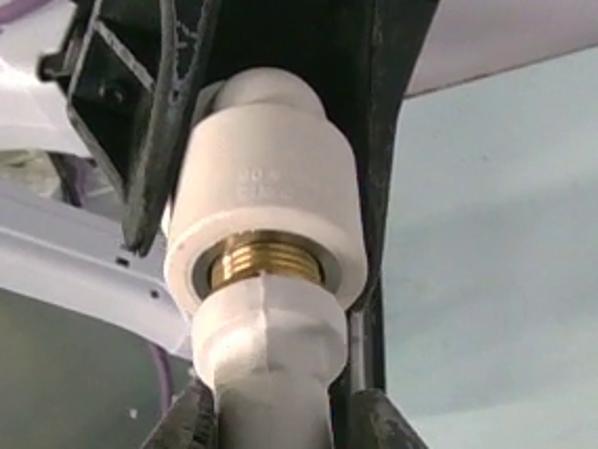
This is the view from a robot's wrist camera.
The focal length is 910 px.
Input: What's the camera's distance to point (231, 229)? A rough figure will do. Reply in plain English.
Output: Measured from the camera, point (231, 229) is 154 millimeters away.
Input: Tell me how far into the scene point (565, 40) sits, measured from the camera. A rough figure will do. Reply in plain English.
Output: Along the camera's viewing axis, point (565, 40) is 809 millimeters out.
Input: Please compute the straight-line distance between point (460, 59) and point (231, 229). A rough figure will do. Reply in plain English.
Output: Point (460, 59) and point (231, 229) are 710 millimeters apart.
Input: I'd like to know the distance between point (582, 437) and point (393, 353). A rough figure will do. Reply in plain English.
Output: The 3D distance between point (582, 437) and point (393, 353) comes to 151 millimeters.
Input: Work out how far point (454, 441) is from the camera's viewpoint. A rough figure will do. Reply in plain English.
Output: The camera sees point (454, 441) at a depth of 608 millimeters.
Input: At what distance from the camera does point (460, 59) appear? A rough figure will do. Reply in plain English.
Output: The camera sees point (460, 59) at a depth of 830 millimeters.
